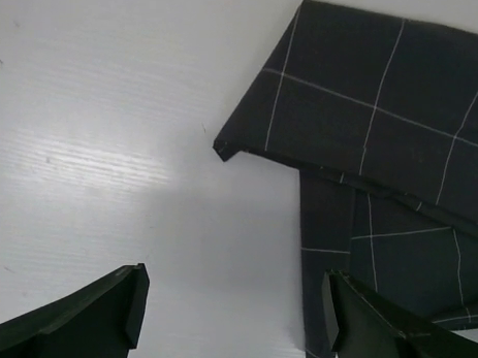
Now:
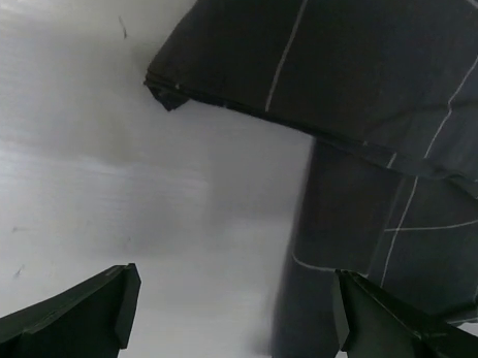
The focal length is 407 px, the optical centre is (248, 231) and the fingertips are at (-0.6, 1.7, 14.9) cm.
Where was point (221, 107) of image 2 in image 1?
[246, 153]
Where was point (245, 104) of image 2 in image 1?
[256, 147]
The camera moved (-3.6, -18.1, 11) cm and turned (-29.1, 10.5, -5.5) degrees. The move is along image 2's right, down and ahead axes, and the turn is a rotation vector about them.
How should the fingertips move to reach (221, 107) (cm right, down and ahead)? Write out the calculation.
In image 1: (246, 153)
Lens distortion: small
Without the rotation = (246, 153) rotated by (29.1, -10.5, 5.5) degrees = (179, -119)
Parallax in y = -119 - 107 = -226 px
Pixels from centre = -119 - 231 = -350 px
Depth = (focal length * move down - pixels from centre * move ahead) / parallax = (407 * (-18.1) - (-350) * 11) / (-226) = (-7366.7 - (-3850)) / (-226) = -3516.7 / (-226) = 15.6 cm
Right of the camera = (x - centre x) * depth / focal length = (221 - 248) * 15.6 / 407 = -1.0 cm
Down from the camera = (y - centre y) * depth / focal length = (107 - 231) * 15.6 / 407 = -4.8 cm
From the fingertips = (right, down, depth) - fingertips = (-1.0, -4.8, 15.6) - (-0.6, 1.7, 14.9) = (-0.4, -6.5, 0.7) cm
Between the fingers? no
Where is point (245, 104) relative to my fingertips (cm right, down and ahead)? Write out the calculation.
In image 1: (256, 147)
Lens distortion: small
Without the rotation = (256, 147) rotated by (29.1, -10.5, 5.5) degrees = (193, -126)
Parallax in y = -126 - 104 = -230 px
Pixels from centre = -126 - 231 = -357 px
Depth = (focal length * move down - pixels from centre * move ahead) / parallax = (407 * (-18.1) - (-357) * 11) / (-230) = (-7366.7 - (-3927)) / (-230) = -3439.7 / (-230) = 15.0 cm
Right of the camera = (x - centre x) * depth / focal length = (245 - 248) * 15.0 / 407 = -0.1 cm
Down from the camera = (y - centre y) * depth / focal length = (104 - 231) * 15.0 / 407 = -4.7 cm
From the fingertips = (right, down, depth) - fingertips = (-0.1, -4.7, 15.0) - (-0.6, 1.7, 14.9) = (0.5, -6.4, 0.1) cm
Between the fingers? no
